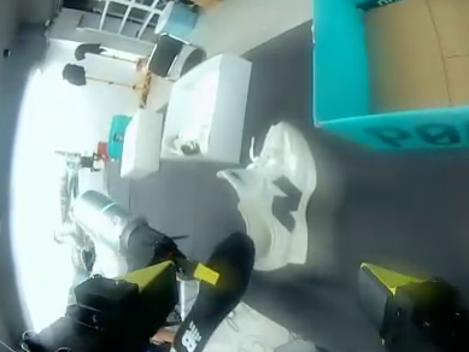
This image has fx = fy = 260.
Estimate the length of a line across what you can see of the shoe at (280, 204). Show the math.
True size: about 22.5 cm
Edge pixels: (260, 153), (304, 261)
Apparent size = sqrt((304 - 260)^2 + (261 - 153)^2) = 117 px
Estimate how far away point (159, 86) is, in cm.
385.8
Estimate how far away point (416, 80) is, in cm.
33.3
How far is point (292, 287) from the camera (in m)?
0.493
